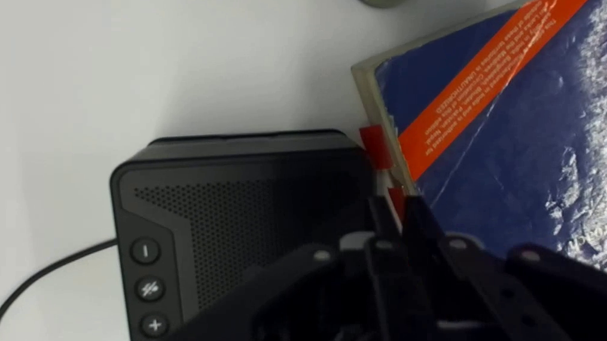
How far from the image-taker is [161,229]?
0.197 m

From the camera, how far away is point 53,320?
10.66 inches

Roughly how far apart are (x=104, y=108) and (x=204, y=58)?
63 millimetres

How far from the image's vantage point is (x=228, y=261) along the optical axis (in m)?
0.202

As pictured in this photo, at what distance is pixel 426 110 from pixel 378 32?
64 mm

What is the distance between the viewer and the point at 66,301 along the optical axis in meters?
0.269

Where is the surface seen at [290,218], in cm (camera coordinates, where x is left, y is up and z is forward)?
(0.6, -2.2, 20.2)

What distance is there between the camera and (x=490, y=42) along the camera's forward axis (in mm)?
223

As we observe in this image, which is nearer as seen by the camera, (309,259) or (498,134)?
(309,259)

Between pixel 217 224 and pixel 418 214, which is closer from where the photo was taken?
pixel 418 214

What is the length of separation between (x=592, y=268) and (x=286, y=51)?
0.191 metres

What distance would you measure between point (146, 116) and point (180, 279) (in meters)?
0.102

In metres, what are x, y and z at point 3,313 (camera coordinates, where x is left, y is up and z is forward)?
(0.179, -0.085, 0.266)

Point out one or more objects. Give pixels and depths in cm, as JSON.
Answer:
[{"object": "black box", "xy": [234, 217], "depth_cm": 20.0}]

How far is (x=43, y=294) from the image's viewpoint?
26.7cm

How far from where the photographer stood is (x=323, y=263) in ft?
0.380

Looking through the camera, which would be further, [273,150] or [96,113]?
[96,113]

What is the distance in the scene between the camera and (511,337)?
82 millimetres
